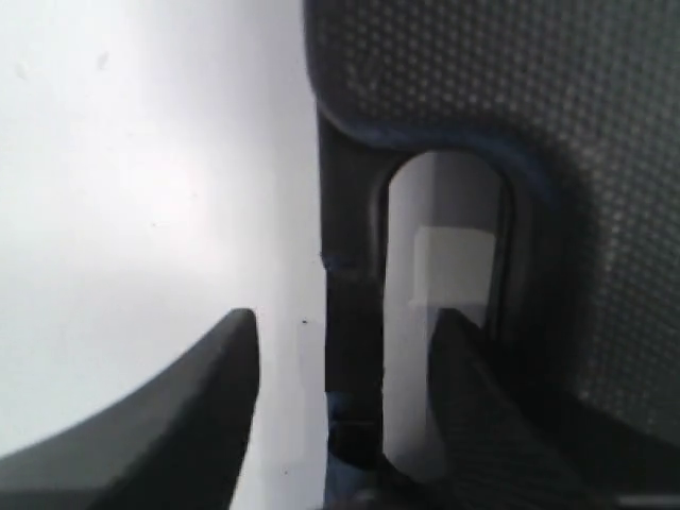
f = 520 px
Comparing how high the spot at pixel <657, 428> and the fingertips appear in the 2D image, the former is lower.
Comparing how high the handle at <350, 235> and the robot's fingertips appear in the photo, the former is higher.
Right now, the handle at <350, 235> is 34mm from the gripper tips.
